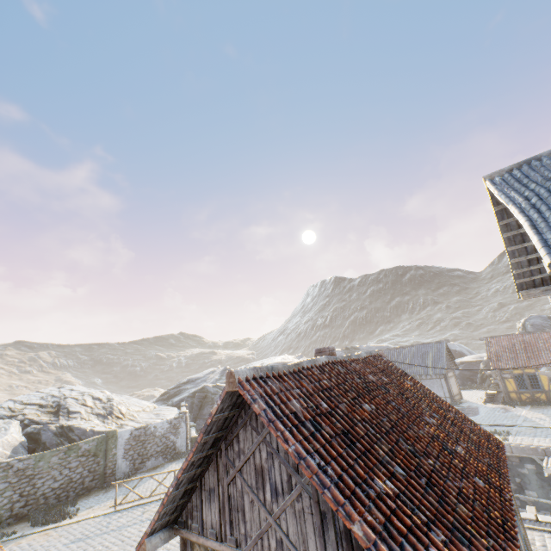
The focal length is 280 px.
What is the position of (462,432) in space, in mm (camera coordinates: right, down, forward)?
(4957, 4159, 7293)

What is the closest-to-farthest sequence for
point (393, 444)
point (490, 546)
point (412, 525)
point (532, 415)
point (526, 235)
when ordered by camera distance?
point (412, 525)
point (490, 546)
point (393, 444)
point (526, 235)
point (532, 415)

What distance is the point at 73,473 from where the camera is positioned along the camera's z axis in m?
16.8

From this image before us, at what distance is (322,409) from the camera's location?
504cm

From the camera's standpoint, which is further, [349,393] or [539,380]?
[539,380]

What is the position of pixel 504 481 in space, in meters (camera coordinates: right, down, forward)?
(4.86, 4.38, 5.86)

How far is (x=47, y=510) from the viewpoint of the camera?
47.9ft

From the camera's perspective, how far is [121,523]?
41.8 ft

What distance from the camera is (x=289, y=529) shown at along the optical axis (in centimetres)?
432

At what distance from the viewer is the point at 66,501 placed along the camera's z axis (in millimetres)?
15781

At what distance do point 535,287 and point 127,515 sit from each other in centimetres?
1951

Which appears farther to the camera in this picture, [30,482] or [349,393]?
[30,482]

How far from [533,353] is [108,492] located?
112 ft

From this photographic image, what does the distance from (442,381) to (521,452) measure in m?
13.5

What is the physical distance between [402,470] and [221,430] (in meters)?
3.22

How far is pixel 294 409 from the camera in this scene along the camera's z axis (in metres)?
4.57

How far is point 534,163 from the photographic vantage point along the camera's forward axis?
21.9ft

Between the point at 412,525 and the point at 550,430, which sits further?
the point at 550,430

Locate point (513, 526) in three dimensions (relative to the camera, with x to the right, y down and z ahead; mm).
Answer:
(3983, 4199, 4609)

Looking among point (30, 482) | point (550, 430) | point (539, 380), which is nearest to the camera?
point (30, 482)

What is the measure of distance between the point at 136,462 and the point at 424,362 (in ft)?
91.9

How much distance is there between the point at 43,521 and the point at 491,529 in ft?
63.7

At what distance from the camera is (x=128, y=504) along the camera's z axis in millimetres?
14492
